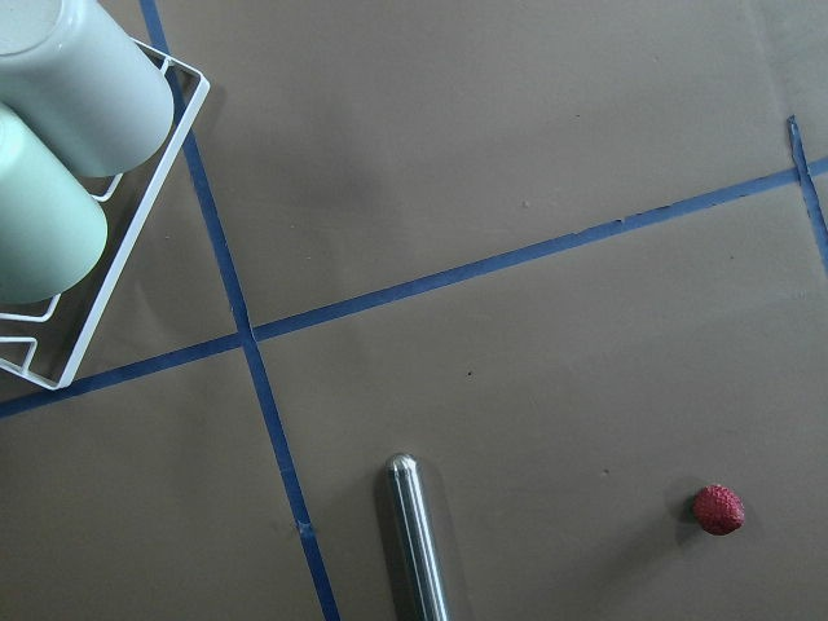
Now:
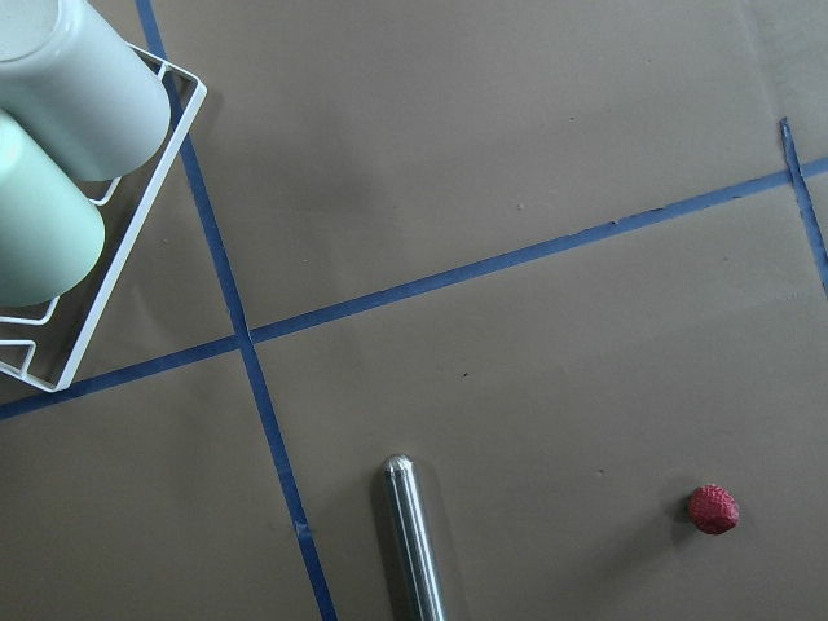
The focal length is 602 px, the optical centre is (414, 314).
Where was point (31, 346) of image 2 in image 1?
[32, 343]
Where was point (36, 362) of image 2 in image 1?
[38, 360]
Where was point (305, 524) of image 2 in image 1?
[308, 523]
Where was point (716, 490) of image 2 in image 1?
[721, 491]
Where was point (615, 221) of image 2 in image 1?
[620, 220]
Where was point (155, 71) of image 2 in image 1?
[158, 66]
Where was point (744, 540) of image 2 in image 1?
[749, 540]
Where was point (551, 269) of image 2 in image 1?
[556, 268]
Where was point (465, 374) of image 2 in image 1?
[469, 373]
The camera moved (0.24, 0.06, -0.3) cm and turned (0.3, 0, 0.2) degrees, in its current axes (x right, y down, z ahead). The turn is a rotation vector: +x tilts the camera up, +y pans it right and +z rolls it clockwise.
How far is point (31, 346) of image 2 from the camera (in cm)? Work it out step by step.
Match in image 1: (32, 343)
Lens distortion: small
Corrected for the turn = (32, 343) rotated by (-0.3, 0, -0.2) degrees = (32, 347)
Shift in x = 32 - 31 = 1 px, too small to triangulate
Depth by eye ≈ 39.1 cm
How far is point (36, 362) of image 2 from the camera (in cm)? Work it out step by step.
Match in image 1: (38, 360)
Lens distortion: small
Corrected for the turn = (38, 360) rotated by (-0.3, 0, -0.2) degrees = (38, 364)
Shift in x = 38 - 36 = 2 px, too small to triangulate
Depth by eye ≈ 39.7 cm
